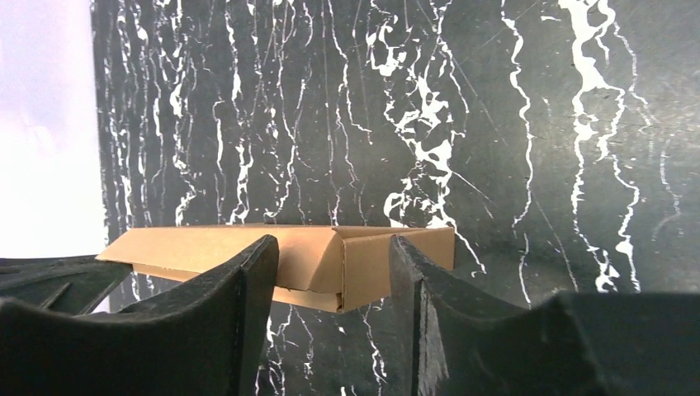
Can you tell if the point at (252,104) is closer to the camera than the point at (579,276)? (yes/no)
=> no
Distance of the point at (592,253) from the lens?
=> 208mm
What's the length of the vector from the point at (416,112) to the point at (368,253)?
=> 144mm
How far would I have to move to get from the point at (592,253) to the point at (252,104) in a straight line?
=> 327mm
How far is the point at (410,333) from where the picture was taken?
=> 93mm
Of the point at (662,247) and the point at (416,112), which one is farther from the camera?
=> the point at (416,112)
